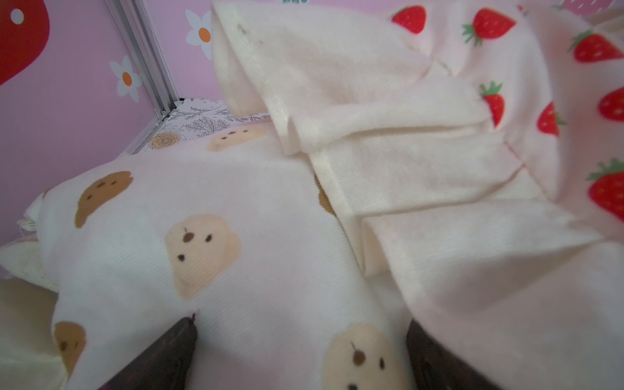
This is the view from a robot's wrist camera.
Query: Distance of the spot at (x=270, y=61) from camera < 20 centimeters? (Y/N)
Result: Y.
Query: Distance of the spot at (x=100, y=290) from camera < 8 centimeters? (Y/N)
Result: N.
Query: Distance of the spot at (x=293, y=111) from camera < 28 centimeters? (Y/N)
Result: Y.
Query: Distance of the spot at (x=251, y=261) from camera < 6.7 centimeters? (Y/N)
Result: N.
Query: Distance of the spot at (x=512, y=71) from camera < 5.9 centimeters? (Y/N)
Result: N.
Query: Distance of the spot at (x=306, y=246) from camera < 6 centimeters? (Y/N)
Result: N.
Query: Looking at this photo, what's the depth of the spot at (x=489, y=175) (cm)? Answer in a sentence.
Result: It's roughly 9.3 centimeters from the lens.
